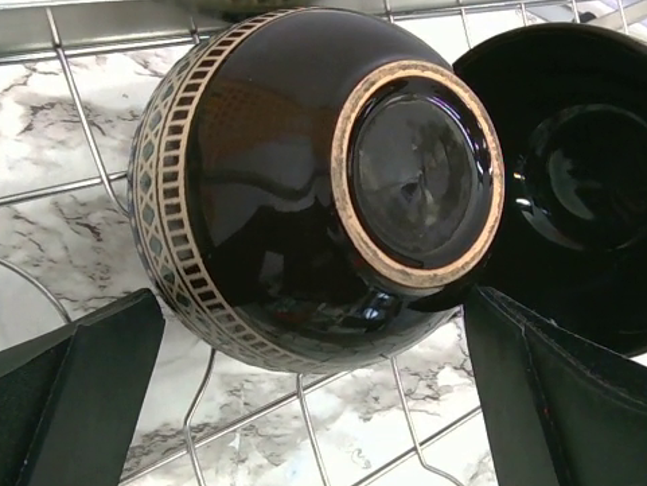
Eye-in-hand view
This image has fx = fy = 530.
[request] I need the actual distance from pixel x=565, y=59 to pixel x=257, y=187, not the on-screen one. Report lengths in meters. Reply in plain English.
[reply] The vector from pixel x=565, y=59 to pixel x=257, y=187 has a length of 0.105 m.
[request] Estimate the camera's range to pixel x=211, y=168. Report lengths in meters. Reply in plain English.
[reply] The distance between the lens and pixel x=211, y=168 is 0.111 m.
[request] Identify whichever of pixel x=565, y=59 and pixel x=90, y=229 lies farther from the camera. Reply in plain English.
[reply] Of pixel x=565, y=59 and pixel x=90, y=229, the more remote from the camera is pixel x=90, y=229.
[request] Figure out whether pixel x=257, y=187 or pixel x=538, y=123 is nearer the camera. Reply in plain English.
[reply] Weighing pixel x=538, y=123 against pixel x=257, y=187 for camera distance, the nearer is pixel x=257, y=187.
